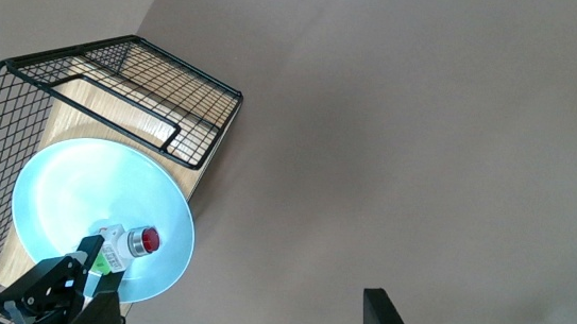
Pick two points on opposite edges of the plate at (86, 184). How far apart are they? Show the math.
Real size ≈ 18.2 cm
Opposite edges: (19, 174), (190, 255)
Apparent size = √((190 - 19)² + (255 - 174)²) = 189 px
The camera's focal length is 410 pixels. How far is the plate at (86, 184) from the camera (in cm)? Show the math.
Depth = focal length × real size / apparent size = 410 × 18.2 / 189 = 39.5 cm
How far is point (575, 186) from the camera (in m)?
0.540
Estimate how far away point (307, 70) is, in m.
0.515
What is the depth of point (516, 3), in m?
0.469
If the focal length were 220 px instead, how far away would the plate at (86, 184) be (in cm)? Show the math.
Depth = focal length × real size / apparent size = 220 × 18.2 / 189 = 21.2 cm
